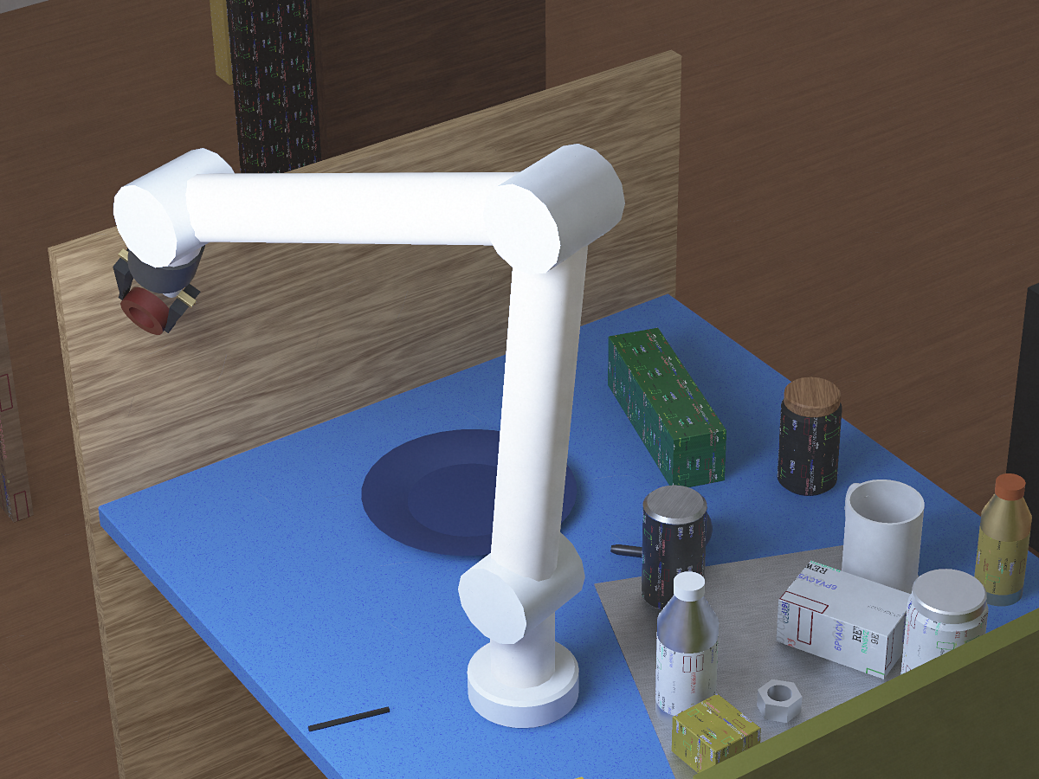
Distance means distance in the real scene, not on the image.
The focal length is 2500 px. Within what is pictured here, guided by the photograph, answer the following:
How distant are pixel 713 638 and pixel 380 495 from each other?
51.3 cm

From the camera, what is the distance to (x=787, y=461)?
2770 mm

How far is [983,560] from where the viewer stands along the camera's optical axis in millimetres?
2603

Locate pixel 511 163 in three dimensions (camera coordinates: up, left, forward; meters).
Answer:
(0.262, 0.010, 2.901)

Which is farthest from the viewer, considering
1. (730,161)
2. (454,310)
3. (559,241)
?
(730,161)

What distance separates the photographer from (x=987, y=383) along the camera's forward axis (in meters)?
4.410

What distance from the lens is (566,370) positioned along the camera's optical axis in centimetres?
225.0

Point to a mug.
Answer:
(883, 532)

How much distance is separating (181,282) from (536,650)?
505 millimetres

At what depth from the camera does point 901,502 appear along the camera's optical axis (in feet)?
8.626

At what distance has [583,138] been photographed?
2947mm

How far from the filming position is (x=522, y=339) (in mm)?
2227

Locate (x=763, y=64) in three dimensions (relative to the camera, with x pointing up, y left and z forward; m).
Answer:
(0.711, -0.533, 5.471)

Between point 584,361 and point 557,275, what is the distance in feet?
2.786

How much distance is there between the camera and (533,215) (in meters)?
2.127

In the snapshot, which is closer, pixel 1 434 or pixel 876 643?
pixel 876 643

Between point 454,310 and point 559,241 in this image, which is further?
point 454,310

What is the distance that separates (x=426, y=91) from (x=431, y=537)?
2.340m
